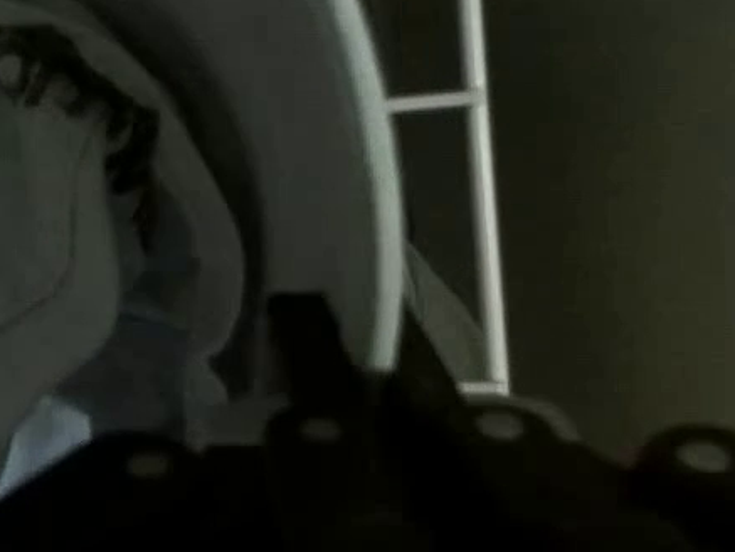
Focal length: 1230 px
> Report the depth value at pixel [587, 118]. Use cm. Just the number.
41.0
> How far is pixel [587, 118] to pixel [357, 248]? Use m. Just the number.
0.263
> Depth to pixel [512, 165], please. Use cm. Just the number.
45.7
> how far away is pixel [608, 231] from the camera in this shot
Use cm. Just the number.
41.0
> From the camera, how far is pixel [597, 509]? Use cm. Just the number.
11.2
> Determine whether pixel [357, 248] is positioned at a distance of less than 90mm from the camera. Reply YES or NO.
NO
